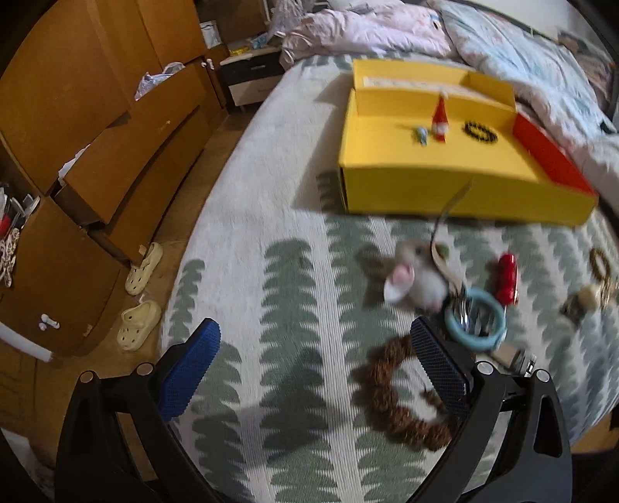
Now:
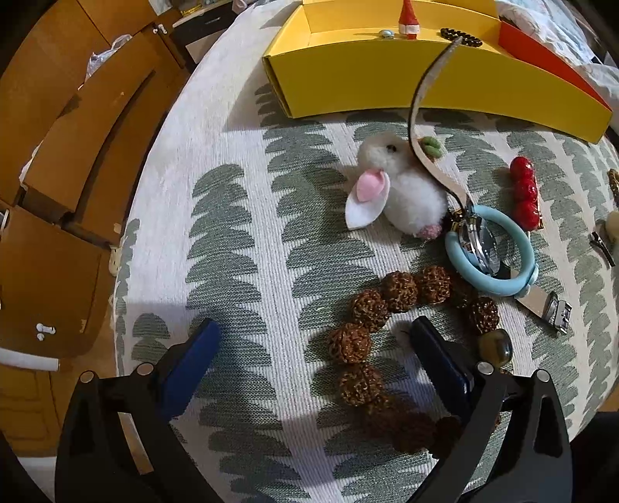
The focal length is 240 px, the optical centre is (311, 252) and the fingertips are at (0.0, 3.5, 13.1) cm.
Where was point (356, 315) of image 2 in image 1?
[385, 355]
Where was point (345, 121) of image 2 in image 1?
[384, 217]
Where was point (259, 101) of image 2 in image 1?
[320, 186]
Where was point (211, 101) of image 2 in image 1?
[276, 173]
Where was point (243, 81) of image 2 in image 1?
[304, 162]
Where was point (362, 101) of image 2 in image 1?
[401, 206]
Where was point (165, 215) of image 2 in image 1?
[236, 265]
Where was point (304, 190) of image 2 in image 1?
[354, 270]
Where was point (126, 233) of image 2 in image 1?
[184, 267]
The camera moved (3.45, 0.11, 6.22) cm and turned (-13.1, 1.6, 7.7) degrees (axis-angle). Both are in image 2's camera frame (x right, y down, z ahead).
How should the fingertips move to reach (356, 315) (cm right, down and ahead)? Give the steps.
Same point in image 1: (385, 355)
Lens distortion: too large to triangulate
Depth ≈ 9.9 cm
Right of the camera ≈ 2.0 cm
Down from the camera ≈ 2.7 cm
From the fingertips = (right, down, depth) - fingertips = (2.0, 2.7, 9.9) - (0.0, 3.5, 13.1) = (2.0, -0.8, -3.2) cm
Between the fingers? maybe
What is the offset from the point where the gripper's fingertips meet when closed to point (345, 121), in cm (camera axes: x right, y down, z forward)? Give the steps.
Same point in image 1: (384, 217)
Lens distortion: too large to triangulate
Depth ≈ 15.6 cm
Right of the camera ≈ 2.5 cm
Down from the camera ≈ -9.6 cm
From the fingertips = (right, down, depth) - fingertips = (2.5, -9.6, 15.6) - (0.0, 3.5, 13.1) = (2.5, -13.1, 2.5) cm
Between the fingers? no
